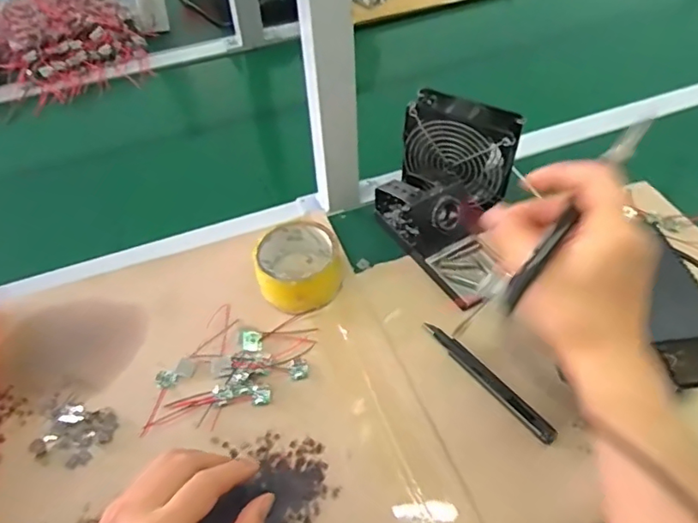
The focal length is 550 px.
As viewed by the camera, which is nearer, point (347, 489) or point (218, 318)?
point (347, 489)

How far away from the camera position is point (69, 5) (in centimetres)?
96.3

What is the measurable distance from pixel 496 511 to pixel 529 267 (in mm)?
207

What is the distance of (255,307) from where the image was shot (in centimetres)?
55.9

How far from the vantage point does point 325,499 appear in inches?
17.31

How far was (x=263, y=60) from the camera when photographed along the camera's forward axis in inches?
39.36

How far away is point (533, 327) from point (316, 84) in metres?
0.317

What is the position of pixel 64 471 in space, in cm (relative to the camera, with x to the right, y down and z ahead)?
(-24.0, 17.8, 46.4)

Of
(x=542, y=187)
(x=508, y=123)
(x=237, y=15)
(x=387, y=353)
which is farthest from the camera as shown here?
(x=237, y=15)

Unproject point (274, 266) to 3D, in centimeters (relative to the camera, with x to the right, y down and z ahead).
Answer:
(-8.1, 0.5, 60.1)

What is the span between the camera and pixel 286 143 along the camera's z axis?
3.470 feet

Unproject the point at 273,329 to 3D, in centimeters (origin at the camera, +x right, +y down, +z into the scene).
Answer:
(-7.6, 6.8, 55.0)

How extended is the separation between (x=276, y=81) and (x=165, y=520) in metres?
0.830

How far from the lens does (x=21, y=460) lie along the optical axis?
46.6 centimetres

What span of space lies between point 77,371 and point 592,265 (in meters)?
0.458

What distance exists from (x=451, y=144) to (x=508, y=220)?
21.6 cm

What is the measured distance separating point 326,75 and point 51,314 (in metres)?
0.370

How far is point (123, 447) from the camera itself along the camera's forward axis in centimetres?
47.5

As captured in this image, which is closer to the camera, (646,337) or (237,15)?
(646,337)

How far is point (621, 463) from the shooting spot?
331 mm

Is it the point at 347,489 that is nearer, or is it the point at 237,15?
the point at 347,489

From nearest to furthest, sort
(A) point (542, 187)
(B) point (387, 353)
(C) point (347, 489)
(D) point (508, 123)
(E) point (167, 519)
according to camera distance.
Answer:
(E) point (167, 519)
(A) point (542, 187)
(C) point (347, 489)
(B) point (387, 353)
(D) point (508, 123)

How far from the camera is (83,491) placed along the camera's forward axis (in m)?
0.452
